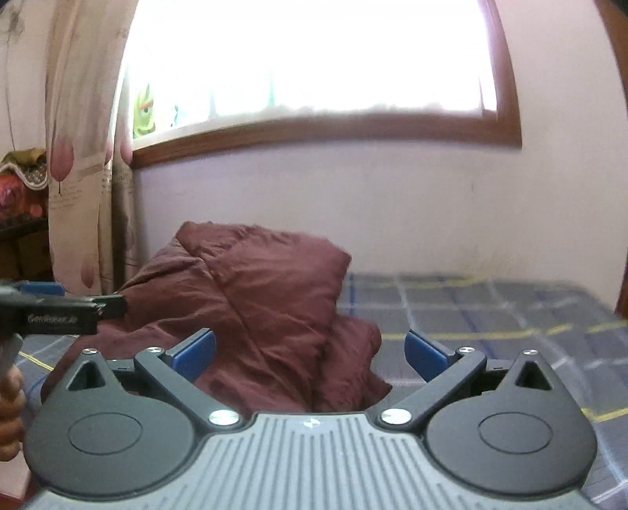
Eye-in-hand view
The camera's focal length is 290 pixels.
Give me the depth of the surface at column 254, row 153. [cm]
70.5 centimetres.
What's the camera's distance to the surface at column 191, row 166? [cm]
75.1 centimetres.
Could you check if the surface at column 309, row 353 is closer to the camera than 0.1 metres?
No.
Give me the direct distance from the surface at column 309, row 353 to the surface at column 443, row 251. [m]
0.586 metres.
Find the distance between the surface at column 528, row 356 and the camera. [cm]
7.4 centimetres.
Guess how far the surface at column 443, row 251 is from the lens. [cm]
67.1 centimetres.
